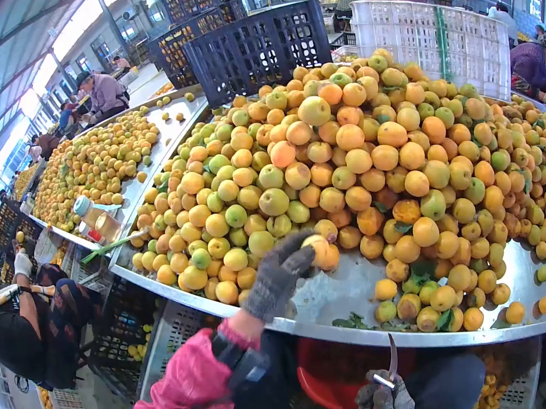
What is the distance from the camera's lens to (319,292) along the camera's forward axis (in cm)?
43.5

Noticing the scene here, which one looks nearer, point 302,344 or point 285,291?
point 285,291

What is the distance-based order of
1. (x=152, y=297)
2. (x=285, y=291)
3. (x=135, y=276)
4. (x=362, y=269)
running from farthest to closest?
1. (x=152, y=297)
2. (x=135, y=276)
3. (x=362, y=269)
4. (x=285, y=291)

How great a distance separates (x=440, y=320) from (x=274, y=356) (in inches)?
12.16

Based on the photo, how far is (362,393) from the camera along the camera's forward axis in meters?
0.239

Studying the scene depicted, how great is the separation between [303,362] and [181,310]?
45.2 cm

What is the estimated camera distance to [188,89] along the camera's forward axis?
1239 millimetres

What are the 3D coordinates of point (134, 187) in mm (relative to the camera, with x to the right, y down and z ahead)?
(-578, -79, 851)

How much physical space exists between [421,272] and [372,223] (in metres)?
0.148

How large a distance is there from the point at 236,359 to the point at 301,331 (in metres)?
0.135

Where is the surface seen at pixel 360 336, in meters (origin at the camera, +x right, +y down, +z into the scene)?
(0.140, 0.217, 0.322)

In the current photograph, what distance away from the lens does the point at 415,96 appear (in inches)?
15.39

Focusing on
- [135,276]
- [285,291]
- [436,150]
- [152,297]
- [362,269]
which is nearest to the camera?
[285,291]

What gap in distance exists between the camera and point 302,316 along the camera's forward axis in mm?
416

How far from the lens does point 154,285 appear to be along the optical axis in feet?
1.593

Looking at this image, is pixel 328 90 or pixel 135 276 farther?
pixel 135 276

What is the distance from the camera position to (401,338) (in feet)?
0.914

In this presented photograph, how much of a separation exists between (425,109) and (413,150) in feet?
0.461

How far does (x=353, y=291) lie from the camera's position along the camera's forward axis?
416 mm

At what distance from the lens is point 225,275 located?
18.28 inches

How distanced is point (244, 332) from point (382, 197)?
33.2 centimetres

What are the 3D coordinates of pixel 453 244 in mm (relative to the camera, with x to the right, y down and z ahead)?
(308, 64, 311)

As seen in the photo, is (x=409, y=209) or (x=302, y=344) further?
(x=302, y=344)
